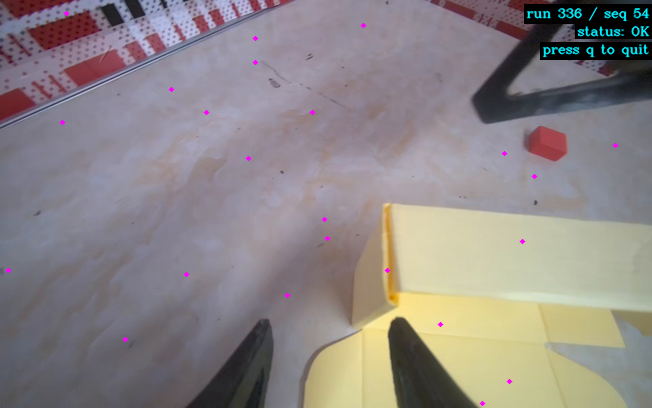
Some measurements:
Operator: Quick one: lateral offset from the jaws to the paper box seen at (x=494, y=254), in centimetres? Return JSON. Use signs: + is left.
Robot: {"left_cm": -6.7}
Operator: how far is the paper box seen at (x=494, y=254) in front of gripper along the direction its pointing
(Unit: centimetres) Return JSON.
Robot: {"estimate_cm": 1.2}
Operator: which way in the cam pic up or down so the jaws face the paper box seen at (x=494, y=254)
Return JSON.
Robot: {"estimate": "up"}
